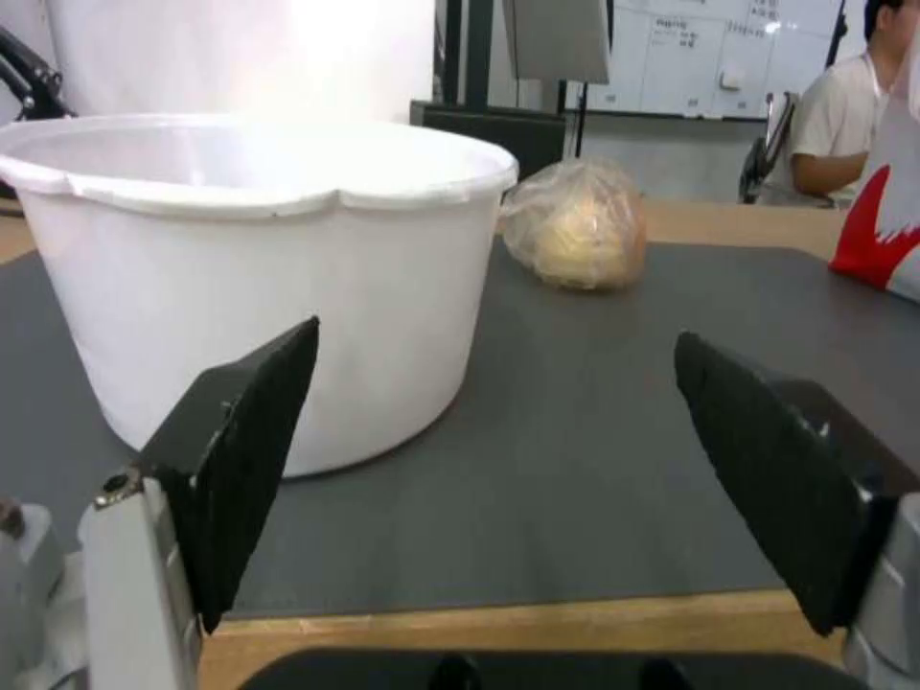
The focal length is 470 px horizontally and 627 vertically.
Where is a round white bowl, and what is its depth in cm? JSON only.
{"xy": [260, 270], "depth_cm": 15.1}
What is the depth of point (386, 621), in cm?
15.2
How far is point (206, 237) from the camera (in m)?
0.14
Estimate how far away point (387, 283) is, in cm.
17.2
